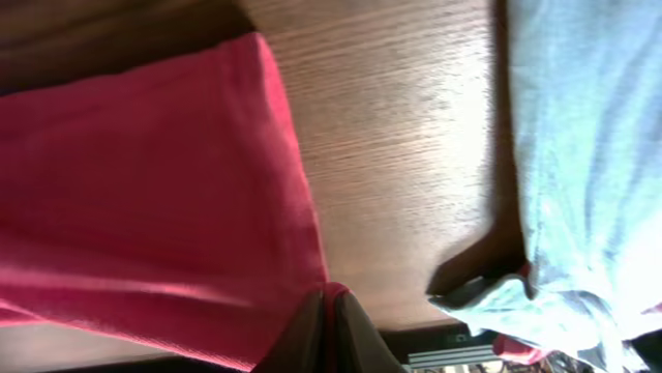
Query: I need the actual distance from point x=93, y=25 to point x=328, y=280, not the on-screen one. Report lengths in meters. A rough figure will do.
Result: ~0.19 meters
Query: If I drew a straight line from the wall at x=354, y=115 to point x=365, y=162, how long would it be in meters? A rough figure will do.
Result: I don't see a wall.
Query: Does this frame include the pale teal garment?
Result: Yes
